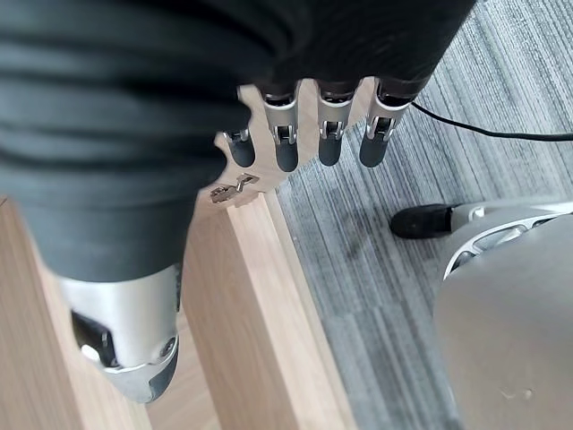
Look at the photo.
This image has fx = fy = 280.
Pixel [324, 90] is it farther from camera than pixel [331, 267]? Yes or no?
No
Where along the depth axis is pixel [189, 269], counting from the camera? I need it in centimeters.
77.0 centimeters
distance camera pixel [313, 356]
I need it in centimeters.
63.2 centimeters
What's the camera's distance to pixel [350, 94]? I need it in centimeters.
13.6 centimeters
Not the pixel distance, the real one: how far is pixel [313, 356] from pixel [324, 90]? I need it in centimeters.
61.6 centimeters
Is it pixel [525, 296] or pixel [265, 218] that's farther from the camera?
Pixel [265, 218]
